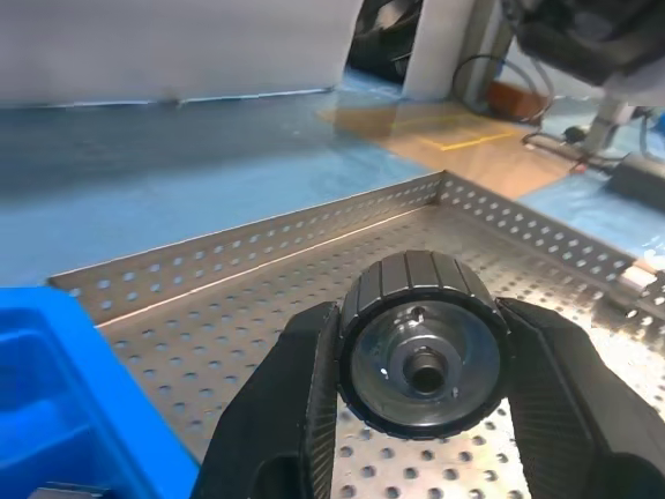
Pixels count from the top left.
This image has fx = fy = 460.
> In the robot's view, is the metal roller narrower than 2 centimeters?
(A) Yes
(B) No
(B) No
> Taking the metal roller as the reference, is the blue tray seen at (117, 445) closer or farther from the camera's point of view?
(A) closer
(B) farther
(B) farther
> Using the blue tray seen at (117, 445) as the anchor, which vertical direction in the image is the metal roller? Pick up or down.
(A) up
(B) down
(A) up
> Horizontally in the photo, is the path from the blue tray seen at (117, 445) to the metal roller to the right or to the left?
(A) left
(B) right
(B) right
